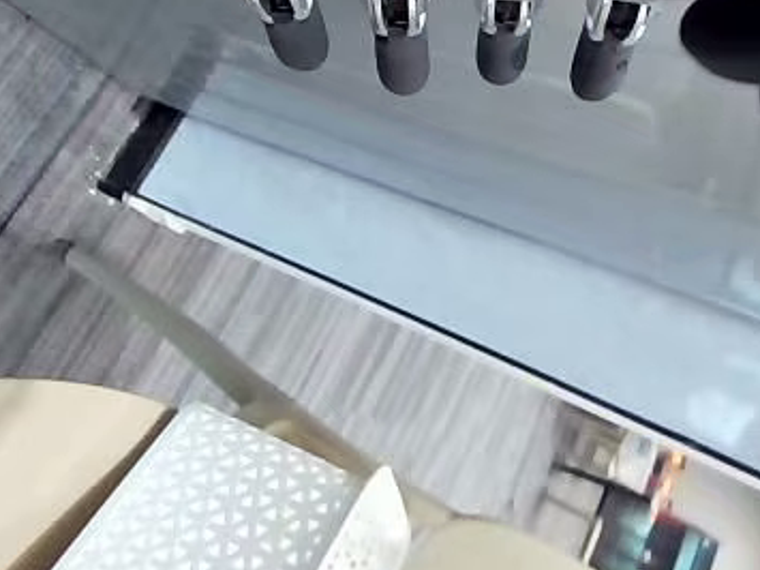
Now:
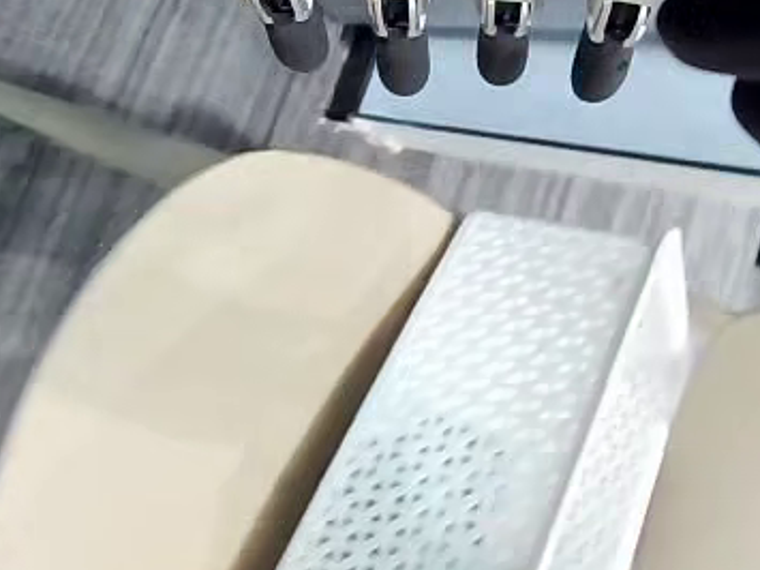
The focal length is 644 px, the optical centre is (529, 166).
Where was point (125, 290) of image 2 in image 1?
out of view
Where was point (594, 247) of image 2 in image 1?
[298, 478]
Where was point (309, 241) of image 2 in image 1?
out of view
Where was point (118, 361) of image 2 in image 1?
out of view
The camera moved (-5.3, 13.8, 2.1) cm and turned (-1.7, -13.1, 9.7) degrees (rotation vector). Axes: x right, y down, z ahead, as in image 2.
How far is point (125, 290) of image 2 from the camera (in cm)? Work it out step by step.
Match in image 1: out of view, so can't triangulate
Estimated depth ≈ 28.0 cm
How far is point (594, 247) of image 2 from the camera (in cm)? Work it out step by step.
Match in image 1: (298, 478)
Lens distortion: small
Corrected for the turn = (298, 478) rotated by (1.7, 13.1, -9.7) degrees = (505, 462)
Parallax in y = 462 − 247 = 215 px
Pixels from centre = 462 − 166 = 296 px
Depth = (focal length × move down − pixels from centre × move ahead) ÷ parallax = (644 × 13.8 − 296 × 2.1) ÷ 215 = (8887.2 − 621.6) ÷ 215 = 8265.6 ÷ 215 = 38.4 cm
